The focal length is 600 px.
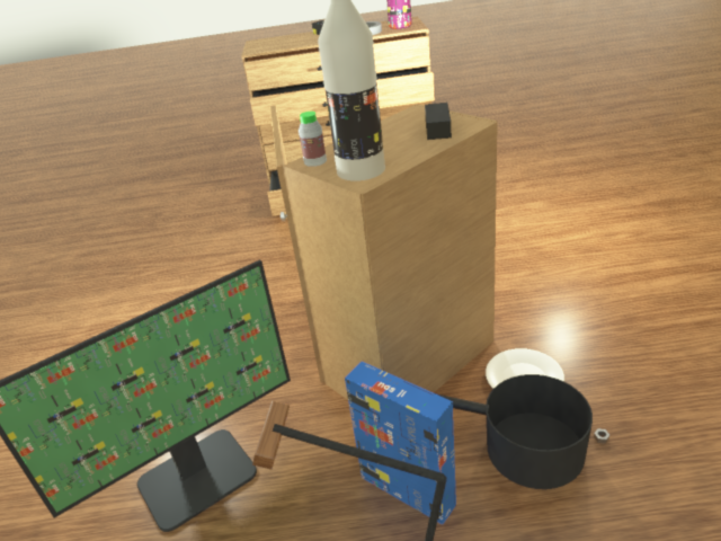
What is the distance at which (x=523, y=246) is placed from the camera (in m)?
1.88

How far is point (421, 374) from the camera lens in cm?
134.4

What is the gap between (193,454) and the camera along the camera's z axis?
4.102 ft

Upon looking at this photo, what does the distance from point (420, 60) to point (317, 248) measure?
3.766 feet

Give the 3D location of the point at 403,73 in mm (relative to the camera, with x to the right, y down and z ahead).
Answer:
(162, -738, 2264)

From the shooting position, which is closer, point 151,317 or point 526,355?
point 151,317

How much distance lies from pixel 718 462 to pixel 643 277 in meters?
0.62

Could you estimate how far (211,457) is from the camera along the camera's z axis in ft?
4.29

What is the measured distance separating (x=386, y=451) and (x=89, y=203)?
193.4 centimetres

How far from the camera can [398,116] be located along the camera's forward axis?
1301 mm

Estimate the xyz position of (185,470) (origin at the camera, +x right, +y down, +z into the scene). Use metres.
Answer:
(-0.366, 0.418, 1.254)

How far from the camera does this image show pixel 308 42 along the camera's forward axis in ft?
6.98

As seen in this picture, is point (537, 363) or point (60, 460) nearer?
point (60, 460)

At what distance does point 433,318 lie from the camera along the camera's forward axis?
4.254 ft

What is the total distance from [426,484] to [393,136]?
2.182ft

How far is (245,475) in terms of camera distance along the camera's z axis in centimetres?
125.8

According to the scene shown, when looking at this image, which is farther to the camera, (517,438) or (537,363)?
(537,363)
